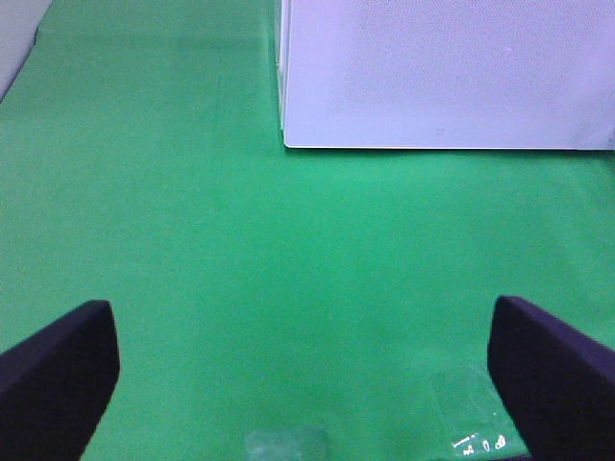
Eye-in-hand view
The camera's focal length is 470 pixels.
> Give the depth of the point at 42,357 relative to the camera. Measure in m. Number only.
0.089
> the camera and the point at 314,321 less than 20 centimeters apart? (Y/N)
N
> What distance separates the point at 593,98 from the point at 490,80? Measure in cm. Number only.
11.7
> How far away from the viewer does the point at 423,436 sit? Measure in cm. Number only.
33.7
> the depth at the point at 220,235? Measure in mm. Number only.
453
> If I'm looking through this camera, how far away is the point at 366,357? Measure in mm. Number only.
375
